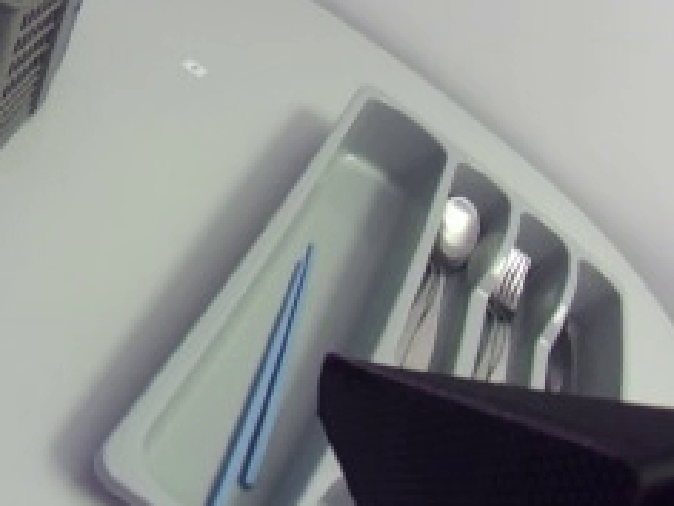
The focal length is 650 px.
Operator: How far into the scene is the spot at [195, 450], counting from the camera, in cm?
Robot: 29.4 centimeters
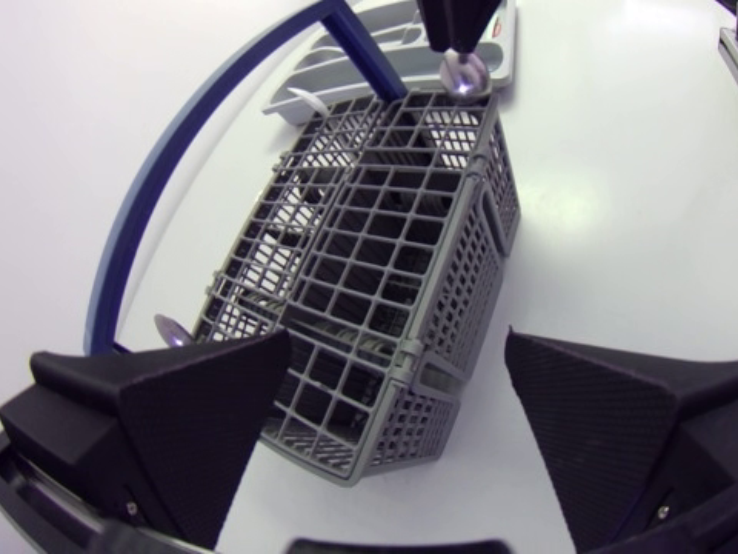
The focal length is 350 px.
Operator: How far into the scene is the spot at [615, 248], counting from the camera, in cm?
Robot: 21.4 centimeters
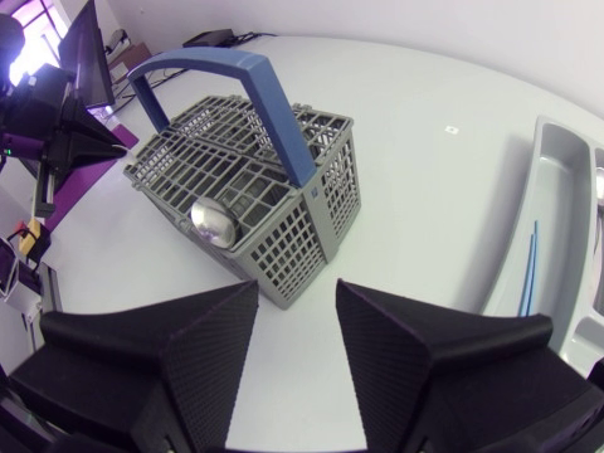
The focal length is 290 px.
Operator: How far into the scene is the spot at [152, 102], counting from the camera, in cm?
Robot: 26.8 centimeters
